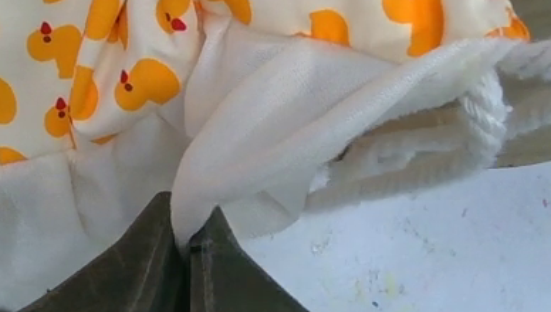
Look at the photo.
| depth to the point at [483, 217] (m) | 0.413 |
| camera proximity the point at [101, 9] vs the point at [93, 299] | point at [93, 299] |
| the point at [70, 308]/the point at [546, 223] closer to camera | point at [70, 308] |
